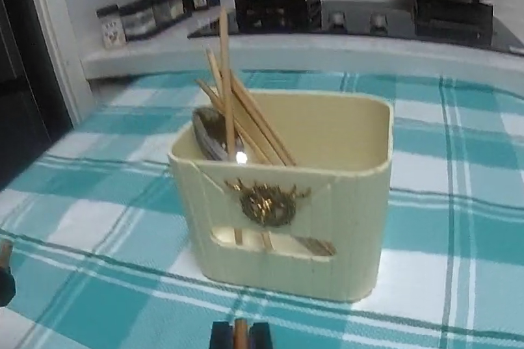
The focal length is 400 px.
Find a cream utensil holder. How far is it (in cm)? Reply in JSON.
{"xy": [333, 198], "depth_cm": 25.0}
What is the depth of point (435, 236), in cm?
34.8
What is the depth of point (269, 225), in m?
0.282
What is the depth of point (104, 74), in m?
0.856
